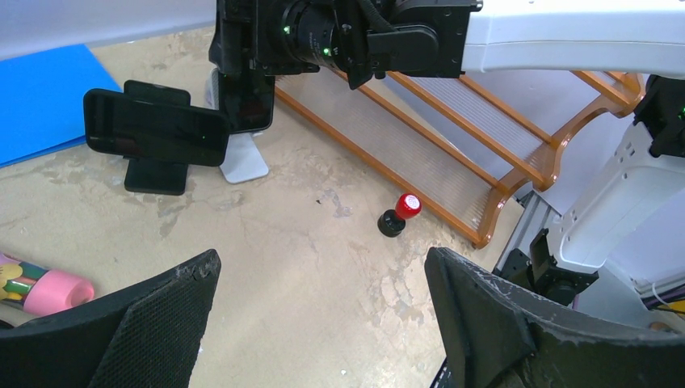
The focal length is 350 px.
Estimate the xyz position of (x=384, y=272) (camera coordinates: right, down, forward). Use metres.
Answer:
(0.055, 0.109, 0.510)

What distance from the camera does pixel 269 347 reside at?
0.394m

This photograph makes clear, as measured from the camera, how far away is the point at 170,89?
39.5cm

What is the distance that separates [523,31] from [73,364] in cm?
30.3

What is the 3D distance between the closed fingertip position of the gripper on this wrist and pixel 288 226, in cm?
35.2

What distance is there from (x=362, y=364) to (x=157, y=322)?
14.59 inches

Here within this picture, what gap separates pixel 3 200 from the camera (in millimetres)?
373

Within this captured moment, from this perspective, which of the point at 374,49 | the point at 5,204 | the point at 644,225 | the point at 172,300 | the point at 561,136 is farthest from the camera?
the point at 644,225

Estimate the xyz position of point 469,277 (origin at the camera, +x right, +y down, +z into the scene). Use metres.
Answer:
(0.040, 0.026, 0.113)

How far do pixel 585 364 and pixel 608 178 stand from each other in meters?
0.389

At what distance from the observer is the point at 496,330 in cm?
9.2

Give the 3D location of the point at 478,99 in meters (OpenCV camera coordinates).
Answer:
(0.231, -0.173, 0.610)

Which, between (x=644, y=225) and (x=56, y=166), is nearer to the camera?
(x=56, y=166)

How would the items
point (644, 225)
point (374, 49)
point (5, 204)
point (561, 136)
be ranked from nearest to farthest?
point (374, 49)
point (5, 204)
point (561, 136)
point (644, 225)

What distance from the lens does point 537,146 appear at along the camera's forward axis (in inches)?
23.79

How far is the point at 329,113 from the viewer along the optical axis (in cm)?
66.1

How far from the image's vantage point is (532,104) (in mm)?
677

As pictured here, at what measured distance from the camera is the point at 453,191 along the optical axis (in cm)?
66.8

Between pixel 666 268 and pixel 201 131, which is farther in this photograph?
pixel 666 268

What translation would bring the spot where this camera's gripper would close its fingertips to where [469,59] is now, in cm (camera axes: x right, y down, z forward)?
(10.4, -13.3, 12.3)

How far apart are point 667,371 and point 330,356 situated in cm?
40.8

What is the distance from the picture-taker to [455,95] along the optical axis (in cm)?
61.5

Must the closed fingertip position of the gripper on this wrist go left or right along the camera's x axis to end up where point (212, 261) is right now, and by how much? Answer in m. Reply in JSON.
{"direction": "left", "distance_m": 0.047}

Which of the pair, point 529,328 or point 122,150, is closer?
point 529,328

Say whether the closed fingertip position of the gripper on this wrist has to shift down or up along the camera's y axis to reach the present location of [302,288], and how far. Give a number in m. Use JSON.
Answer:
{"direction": "down", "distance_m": 0.093}

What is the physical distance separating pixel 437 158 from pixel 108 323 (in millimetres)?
678

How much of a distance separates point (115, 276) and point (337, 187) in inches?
12.64
